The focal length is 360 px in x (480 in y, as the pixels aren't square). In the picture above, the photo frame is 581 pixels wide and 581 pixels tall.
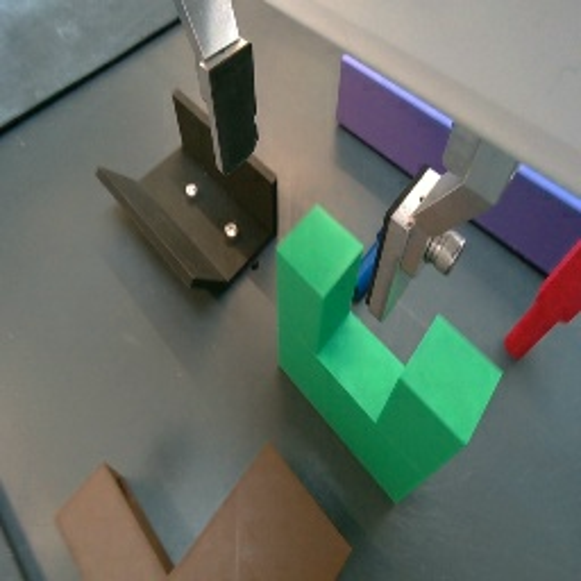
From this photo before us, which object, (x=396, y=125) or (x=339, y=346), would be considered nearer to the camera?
(x=339, y=346)

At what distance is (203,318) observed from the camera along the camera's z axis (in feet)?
0.873

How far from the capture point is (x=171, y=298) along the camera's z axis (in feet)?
0.898

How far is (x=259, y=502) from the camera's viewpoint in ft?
0.609

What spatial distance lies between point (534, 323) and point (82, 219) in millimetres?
353

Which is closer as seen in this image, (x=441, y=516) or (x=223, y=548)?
(x=223, y=548)

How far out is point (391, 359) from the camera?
19.4 centimetres

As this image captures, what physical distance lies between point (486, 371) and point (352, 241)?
0.070m

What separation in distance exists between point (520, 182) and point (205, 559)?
28.0 centimetres

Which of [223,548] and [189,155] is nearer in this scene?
[223,548]

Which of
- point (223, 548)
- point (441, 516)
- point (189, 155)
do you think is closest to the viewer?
point (223, 548)

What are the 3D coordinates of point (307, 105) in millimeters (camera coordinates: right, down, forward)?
(25, -146, 371)

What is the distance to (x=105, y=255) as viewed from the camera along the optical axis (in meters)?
0.291

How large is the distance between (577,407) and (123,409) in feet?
1.007

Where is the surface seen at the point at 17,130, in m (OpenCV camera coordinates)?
(-0.271, -0.122, 0.356)

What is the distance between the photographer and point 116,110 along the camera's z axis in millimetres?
369

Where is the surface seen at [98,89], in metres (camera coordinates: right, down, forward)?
(-0.203, -0.165, 0.384)

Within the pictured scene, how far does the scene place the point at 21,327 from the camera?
263 millimetres

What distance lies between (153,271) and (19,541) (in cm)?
15.3

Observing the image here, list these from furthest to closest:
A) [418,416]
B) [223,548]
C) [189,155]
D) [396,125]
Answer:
1. [189,155]
2. [396,125]
3. [223,548]
4. [418,416]

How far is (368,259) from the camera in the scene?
0.267m

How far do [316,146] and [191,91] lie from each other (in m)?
0.148

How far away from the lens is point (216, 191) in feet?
1.024
